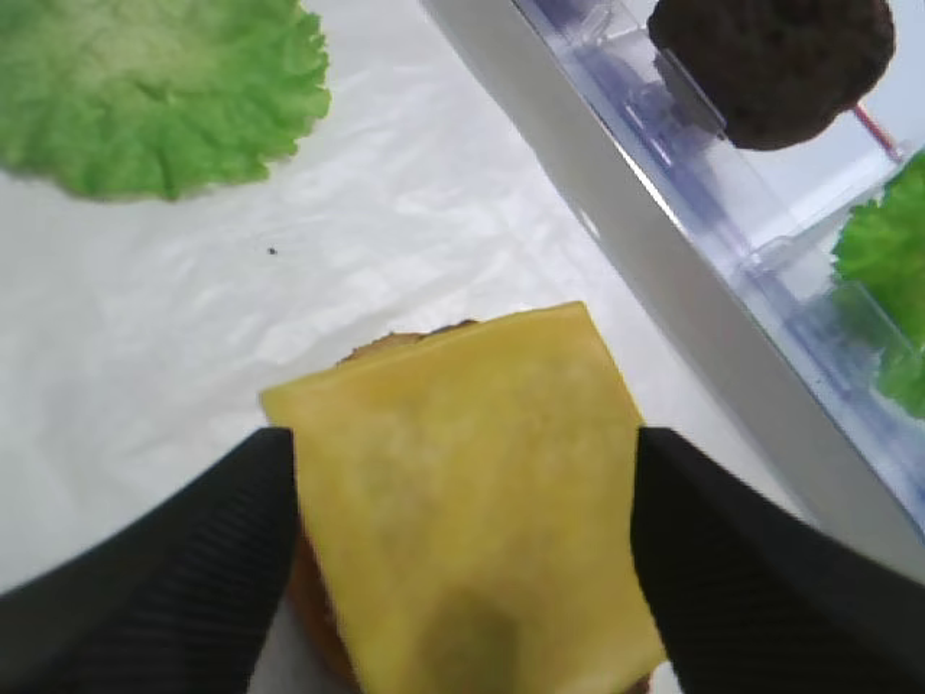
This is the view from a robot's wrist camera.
What forward advance puts the fingertips level with the cheese?
Answer: 24 mm.
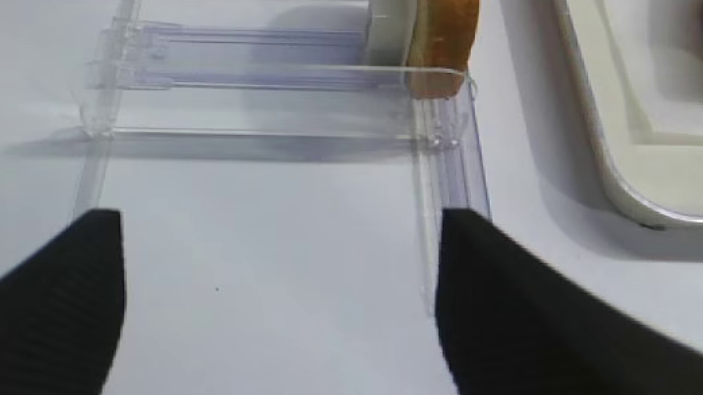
What forward advance puts the fingertips level with the tray at (653, 174)?
Answer: 160 mm.
